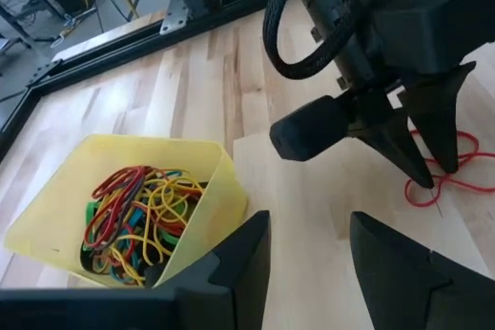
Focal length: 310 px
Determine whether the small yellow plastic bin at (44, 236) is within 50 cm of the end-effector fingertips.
yes
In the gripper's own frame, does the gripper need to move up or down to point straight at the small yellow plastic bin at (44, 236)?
down
